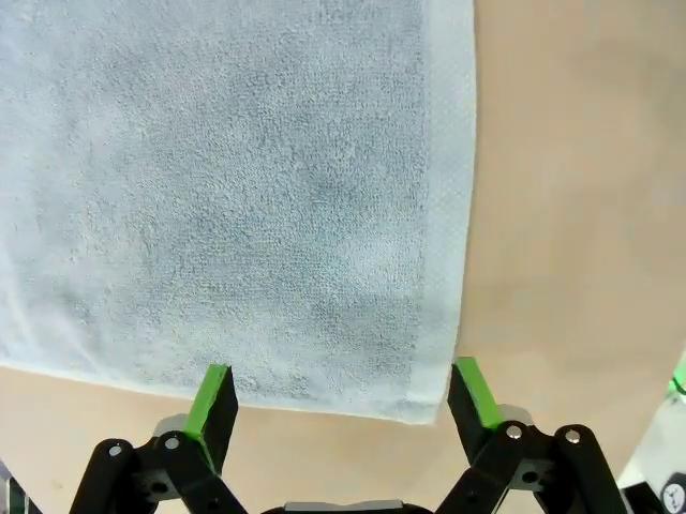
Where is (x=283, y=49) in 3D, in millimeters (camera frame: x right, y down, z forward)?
(-20, -78, 126)

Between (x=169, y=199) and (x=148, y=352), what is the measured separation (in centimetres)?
8.4

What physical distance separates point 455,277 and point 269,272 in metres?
0.08

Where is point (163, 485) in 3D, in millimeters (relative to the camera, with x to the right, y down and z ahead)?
(-48, 61, 87)

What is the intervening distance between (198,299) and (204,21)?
0.12 metres

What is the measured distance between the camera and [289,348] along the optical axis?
0.567 ft

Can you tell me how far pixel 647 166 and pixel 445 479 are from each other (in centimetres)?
20.2

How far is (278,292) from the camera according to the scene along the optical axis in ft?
0.54

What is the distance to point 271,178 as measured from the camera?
0.475 feet

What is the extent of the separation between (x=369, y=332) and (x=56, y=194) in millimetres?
164

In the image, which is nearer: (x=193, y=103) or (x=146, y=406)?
(x=193, y=103)

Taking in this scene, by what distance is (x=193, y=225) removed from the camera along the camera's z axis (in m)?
0.15

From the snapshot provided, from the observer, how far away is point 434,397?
7.07 inches

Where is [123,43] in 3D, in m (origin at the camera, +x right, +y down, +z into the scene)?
(-0.090, -0.092, 0.125)

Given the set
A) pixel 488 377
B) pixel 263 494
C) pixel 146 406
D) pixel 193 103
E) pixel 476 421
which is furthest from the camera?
pixel 263 494

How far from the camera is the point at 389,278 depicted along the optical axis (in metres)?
0.16

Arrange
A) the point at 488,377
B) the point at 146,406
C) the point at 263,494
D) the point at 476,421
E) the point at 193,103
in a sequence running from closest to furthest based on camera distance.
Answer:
the point at 476,421
the point at 193,103
the point at 488,377
the point at 146,406
the point at 263,494

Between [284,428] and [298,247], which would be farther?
[284,428]

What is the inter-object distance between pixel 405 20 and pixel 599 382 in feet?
0.66

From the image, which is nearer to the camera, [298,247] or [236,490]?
[298,247]

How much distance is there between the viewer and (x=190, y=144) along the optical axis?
141 mm

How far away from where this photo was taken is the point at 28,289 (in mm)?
175

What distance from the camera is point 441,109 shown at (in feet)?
0.43
